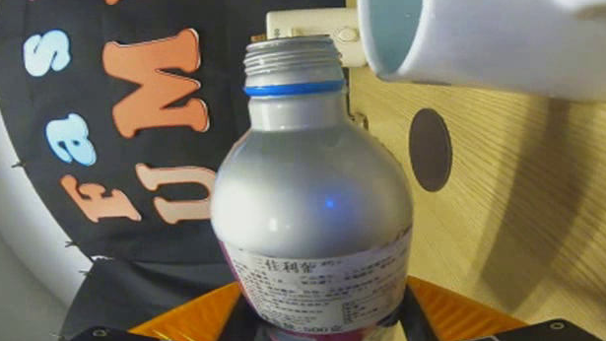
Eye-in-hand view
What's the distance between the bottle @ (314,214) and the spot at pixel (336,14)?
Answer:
0.415 m
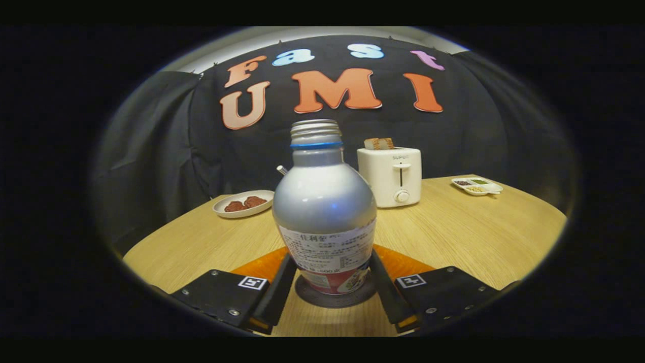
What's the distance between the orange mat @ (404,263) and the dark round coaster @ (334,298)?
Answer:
0.081 m
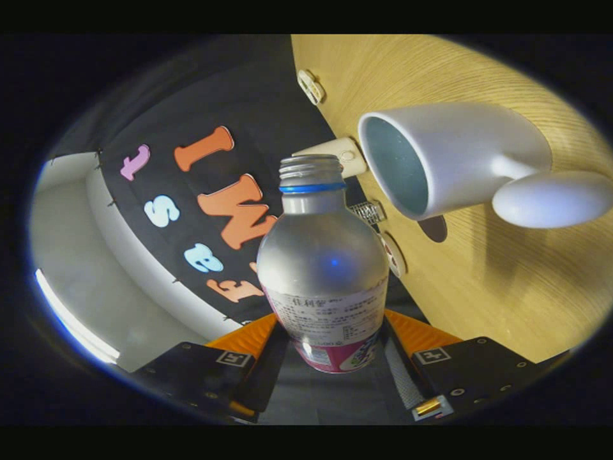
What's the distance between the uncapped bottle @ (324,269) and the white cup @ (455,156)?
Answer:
0.076 m
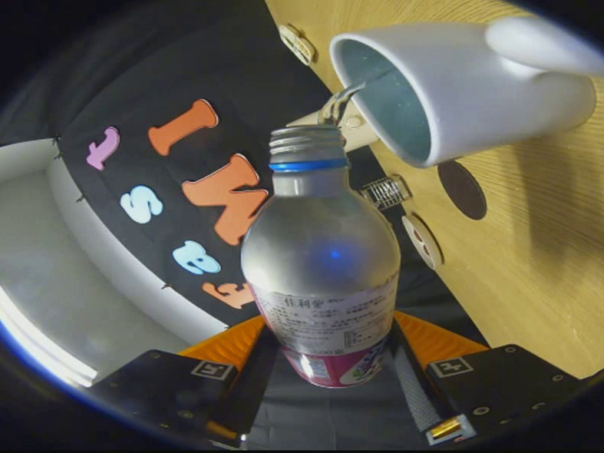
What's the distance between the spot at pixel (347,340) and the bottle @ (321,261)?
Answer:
0.046 m
